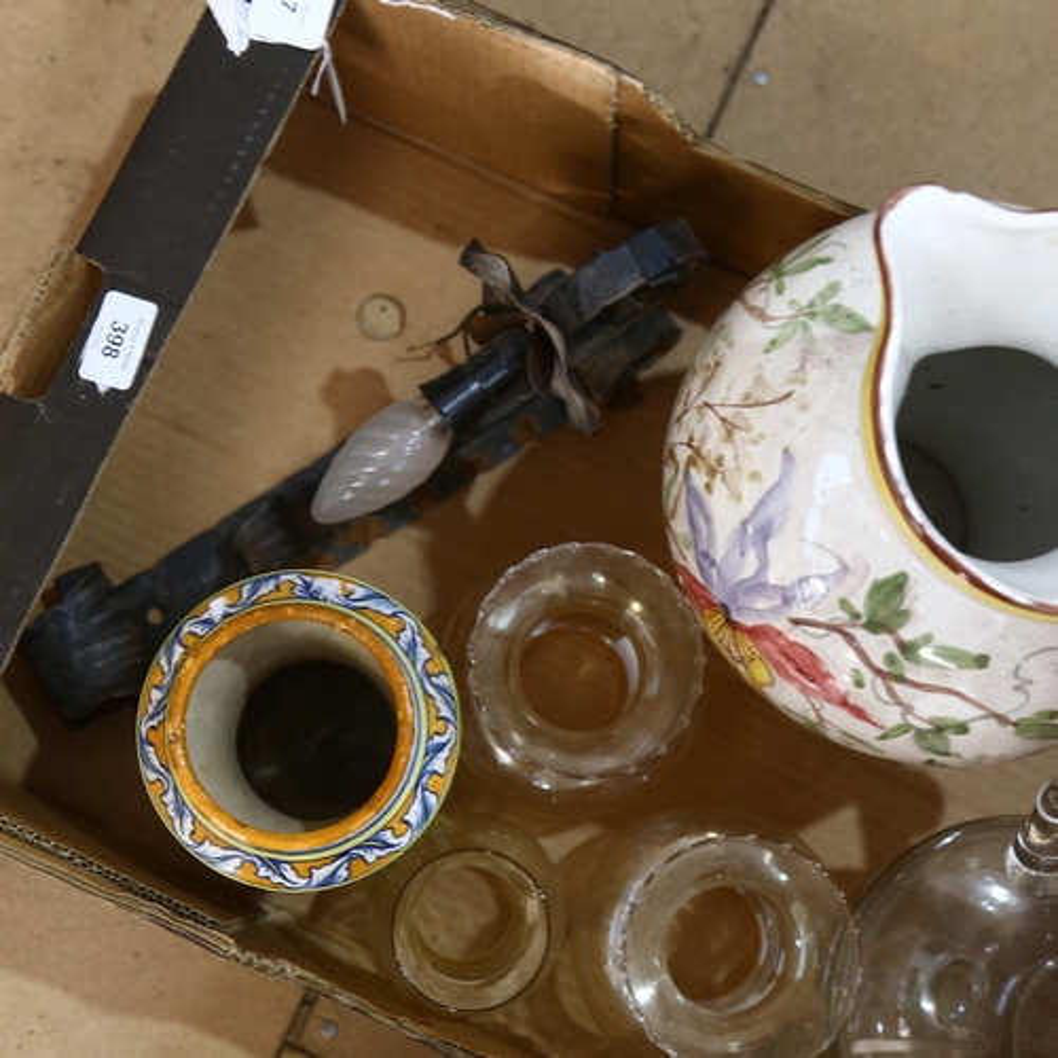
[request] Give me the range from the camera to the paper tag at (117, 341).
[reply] 0.618 metres
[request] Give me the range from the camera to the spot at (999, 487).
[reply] 0.596 metres
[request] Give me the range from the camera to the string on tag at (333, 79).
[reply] 0.687 metres
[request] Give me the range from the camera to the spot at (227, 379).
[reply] 0.730 metres
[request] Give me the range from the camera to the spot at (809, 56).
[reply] 0.764 metres
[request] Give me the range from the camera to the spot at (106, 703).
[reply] 0.692 metres
